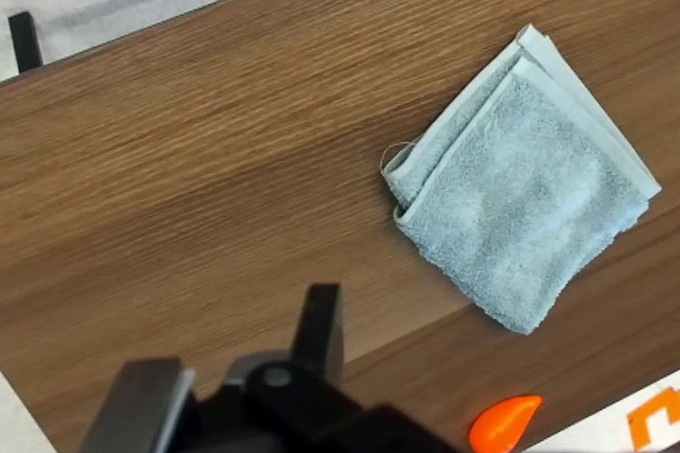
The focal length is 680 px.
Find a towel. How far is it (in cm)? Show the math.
Location: (532, 192)
Edge pixels: (439, 268), (601, 107)
Span in pixels = √((601 - 439)² + (268 - 107)²) = 228 px
True span ≈ 17.7 cm
Distance from the camera = focal length × true span / span in pixels = 680 × 17.7 / 228 = 52.8 cm
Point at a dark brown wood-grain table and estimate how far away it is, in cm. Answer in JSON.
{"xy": [174, 174], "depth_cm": 46.6}
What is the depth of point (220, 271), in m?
0.497
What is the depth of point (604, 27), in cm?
51.6
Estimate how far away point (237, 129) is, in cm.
46.5
